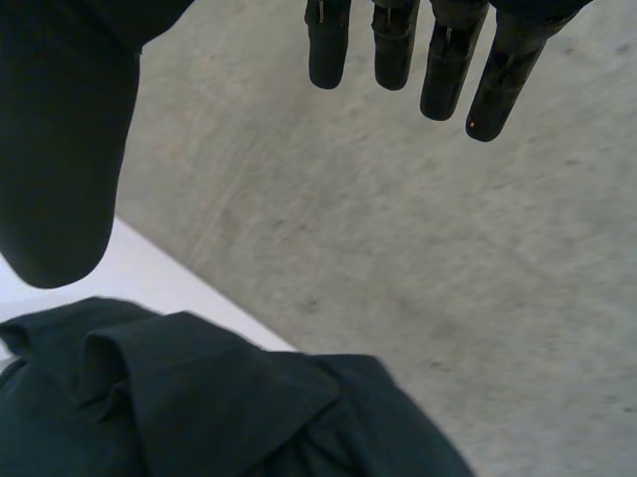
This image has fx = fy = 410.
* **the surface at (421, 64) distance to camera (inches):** 23
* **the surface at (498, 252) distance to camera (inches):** 23
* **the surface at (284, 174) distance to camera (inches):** 25
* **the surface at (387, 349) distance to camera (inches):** 25
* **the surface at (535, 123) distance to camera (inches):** 22
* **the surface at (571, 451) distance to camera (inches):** 23
